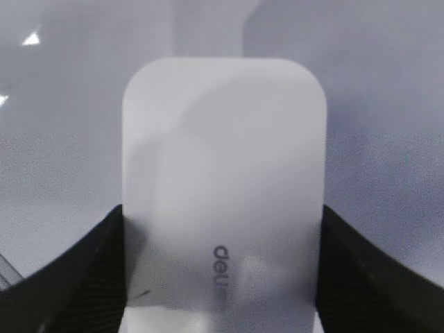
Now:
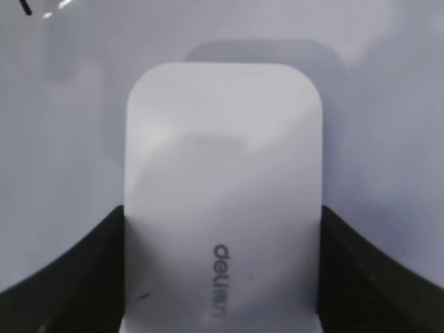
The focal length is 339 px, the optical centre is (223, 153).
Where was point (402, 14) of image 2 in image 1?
out of view
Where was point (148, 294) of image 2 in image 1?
moved
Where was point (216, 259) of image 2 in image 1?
moved
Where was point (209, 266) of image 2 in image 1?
moved
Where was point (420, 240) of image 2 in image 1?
out of view
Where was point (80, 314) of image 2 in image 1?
on the gripper
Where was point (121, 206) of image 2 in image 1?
on the gripper
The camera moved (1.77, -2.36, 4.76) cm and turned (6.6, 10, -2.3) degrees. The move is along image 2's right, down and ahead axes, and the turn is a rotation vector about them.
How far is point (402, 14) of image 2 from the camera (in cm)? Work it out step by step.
In image 1: out of view, so can't triangulate
Estimated depth ≈ 13.6 cm
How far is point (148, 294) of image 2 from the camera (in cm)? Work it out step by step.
In image 1: it moved, so can't triangulate
Estimated depth ≈ 10.6 cm
